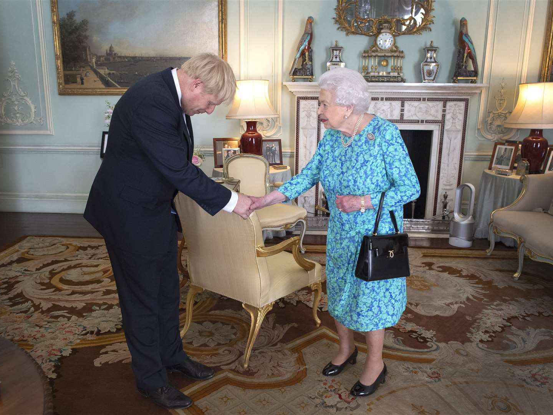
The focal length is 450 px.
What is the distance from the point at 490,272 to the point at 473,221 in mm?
825

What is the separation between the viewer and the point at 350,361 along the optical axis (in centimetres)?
245

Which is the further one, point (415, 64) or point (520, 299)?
point (415, 64)

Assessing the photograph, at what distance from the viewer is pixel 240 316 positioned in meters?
3.02

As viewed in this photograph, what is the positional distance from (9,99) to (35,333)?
3.97 metres

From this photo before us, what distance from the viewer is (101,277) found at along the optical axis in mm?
3664

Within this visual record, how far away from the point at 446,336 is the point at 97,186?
2198mm

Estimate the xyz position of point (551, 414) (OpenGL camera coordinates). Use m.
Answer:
(1.27, -0.95, -2.08)

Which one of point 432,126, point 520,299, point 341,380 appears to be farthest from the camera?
point 432,126

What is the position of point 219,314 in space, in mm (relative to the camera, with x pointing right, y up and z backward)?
(-388, -728, -3042)

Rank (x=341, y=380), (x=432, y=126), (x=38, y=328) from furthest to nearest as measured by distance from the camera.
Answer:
(x=432, y=126), (x=38, y=328), (x=341, y=380)

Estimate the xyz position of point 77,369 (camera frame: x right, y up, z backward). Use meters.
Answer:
(-1.07, -0.87, -2.39)

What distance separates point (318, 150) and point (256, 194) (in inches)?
79.2

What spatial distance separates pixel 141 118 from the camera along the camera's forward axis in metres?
1.77

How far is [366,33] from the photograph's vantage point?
4.95 meters

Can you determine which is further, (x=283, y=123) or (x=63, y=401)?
(x=283, y=123)

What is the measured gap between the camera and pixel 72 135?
18.4 feet

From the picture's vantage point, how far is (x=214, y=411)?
207cm

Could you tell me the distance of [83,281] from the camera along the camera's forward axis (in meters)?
3.57

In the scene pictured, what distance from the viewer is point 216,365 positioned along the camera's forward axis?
246cm

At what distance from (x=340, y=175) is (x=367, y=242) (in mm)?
337

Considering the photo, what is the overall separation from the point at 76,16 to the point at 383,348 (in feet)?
16.5
